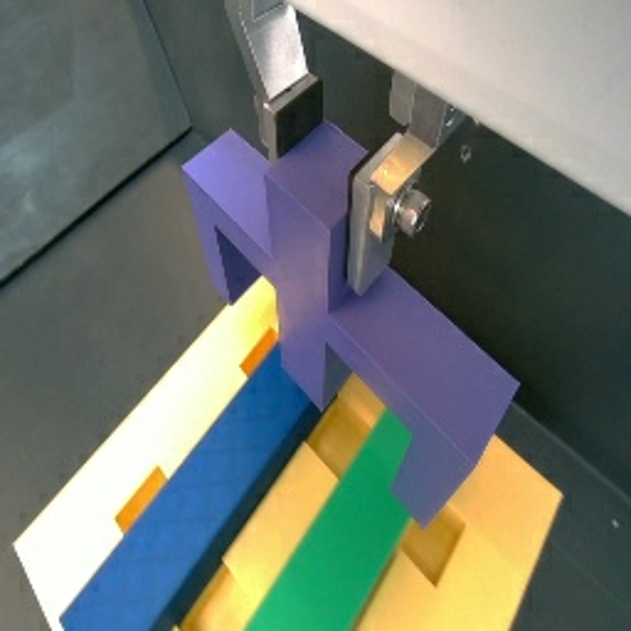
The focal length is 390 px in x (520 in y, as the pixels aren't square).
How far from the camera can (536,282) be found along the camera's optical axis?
251 millimetres

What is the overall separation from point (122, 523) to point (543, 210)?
0.951 feet

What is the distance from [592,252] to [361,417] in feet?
0.50

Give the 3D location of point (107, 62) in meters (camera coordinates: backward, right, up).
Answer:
(-0.430, -0.227, 0.214)

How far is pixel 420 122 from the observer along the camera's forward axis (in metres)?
0.11

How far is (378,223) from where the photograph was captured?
11.7cm

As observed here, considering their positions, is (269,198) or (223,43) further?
(223,43)

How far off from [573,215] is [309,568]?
0.20 meters

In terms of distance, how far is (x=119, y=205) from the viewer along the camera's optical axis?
426 millimetres

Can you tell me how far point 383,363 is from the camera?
5.53 inches

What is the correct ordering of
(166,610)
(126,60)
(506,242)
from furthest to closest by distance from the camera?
(126,60)
(506,242)
(166,610)

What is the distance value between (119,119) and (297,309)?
14.89 inches

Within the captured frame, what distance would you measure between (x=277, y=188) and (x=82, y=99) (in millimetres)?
398

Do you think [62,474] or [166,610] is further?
[62,474]

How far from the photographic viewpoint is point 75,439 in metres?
0.31

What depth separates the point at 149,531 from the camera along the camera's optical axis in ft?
0.65

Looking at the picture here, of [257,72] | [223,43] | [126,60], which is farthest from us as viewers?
[126,60]

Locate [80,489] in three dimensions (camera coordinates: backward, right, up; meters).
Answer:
(-0.237, -0.142, -0.081)

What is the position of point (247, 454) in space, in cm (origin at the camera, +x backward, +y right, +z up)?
(-21.4, -3.4, -5.8)

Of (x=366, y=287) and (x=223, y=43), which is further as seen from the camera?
(x=223, y=43)

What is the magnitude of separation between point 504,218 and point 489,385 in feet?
0.47

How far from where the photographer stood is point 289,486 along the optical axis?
0.755 ft

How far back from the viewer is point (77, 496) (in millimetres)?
235
